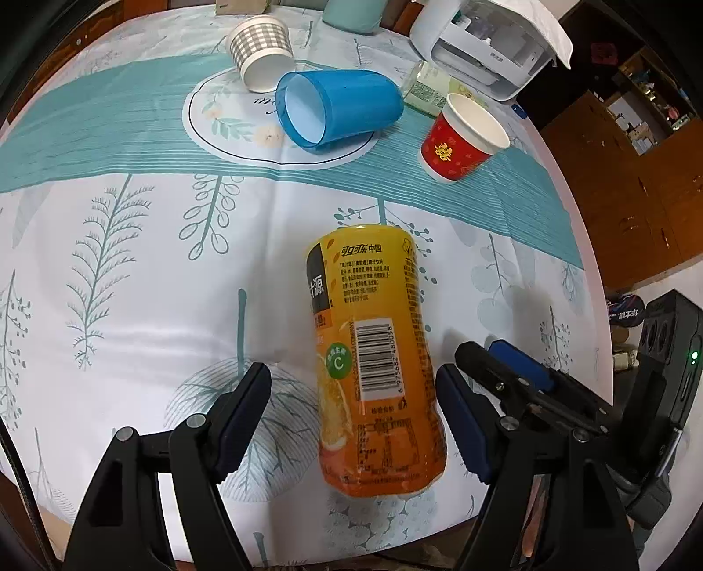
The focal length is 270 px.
If a grayscale depth render shows close things white and distant things black, which would be whiter, the orange bottle near (382,433) or the blue plastic cup? -> The orange bottle.
If the camera were focused on the orange bottle near (382,433), would switching to the green packet near (425,88) mean focusing nearer? -> No.
